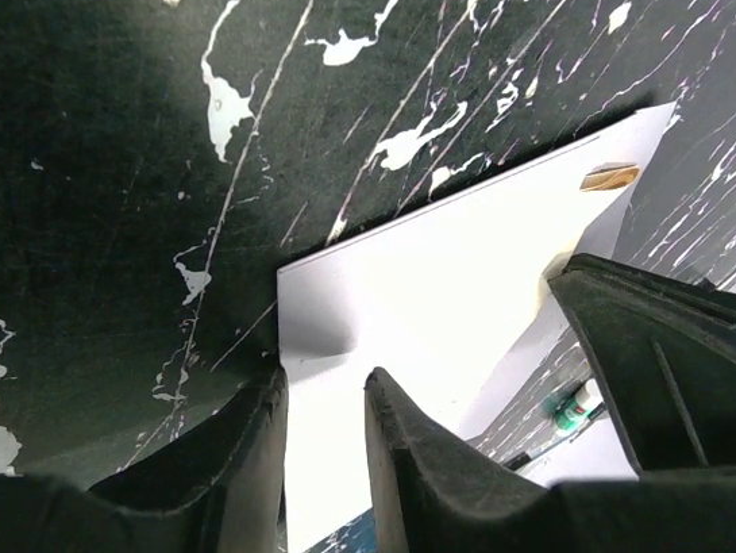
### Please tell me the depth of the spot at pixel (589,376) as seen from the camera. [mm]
513mm

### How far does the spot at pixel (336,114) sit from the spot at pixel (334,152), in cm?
0.8cm

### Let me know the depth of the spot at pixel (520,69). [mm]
118mm

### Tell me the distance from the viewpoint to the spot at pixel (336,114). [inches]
3.8in

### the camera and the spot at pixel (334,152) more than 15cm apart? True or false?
false

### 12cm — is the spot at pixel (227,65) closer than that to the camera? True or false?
true

